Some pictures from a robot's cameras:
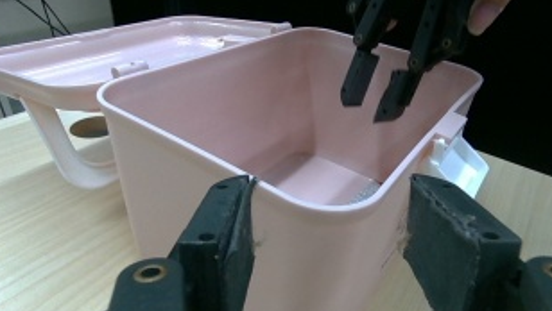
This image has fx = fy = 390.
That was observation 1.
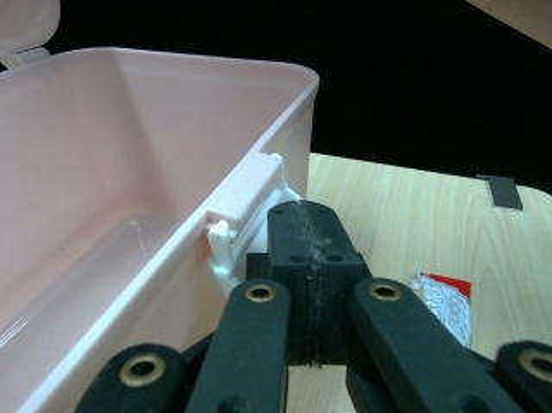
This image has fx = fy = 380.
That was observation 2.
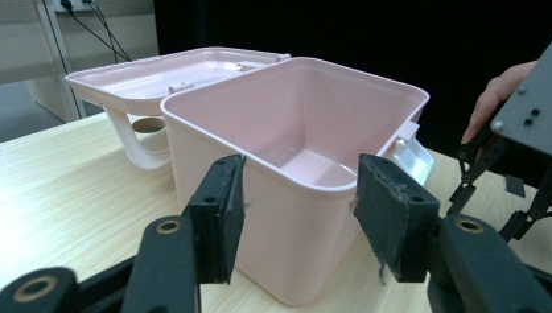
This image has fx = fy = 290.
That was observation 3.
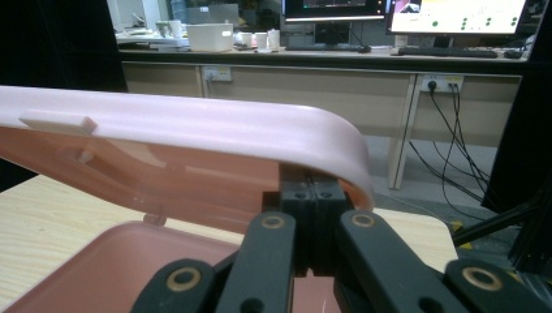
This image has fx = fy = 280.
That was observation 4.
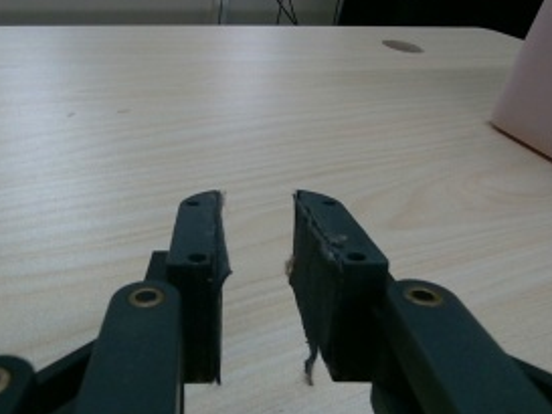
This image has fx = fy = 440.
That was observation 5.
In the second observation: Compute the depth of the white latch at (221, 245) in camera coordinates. That's 81 millimetres.
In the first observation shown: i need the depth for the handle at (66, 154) 278 millimetres from the camera.
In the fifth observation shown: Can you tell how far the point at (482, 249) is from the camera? Estimated at 230 millimetres.
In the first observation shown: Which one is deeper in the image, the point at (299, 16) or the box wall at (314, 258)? The point at (299, 16), by depth.
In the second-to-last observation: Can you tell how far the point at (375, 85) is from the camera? Its depth is about 1421 millimetres.
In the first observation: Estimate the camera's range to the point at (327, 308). Somewhere near 172 millimetres.
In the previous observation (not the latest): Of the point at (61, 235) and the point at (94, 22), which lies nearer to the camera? The point at (61, 235) is in front.
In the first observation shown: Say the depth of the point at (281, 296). Roughly 172 millimetres.
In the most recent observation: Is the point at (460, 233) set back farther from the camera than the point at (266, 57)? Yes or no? No
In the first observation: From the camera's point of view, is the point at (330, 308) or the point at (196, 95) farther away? The point at (196, 95), I'd say.
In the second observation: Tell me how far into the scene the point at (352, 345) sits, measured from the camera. The camera is 73 millimetres from the point at (352, 345).
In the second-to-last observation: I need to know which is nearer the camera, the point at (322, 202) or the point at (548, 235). The point at (322, 202) is closer to the camera.
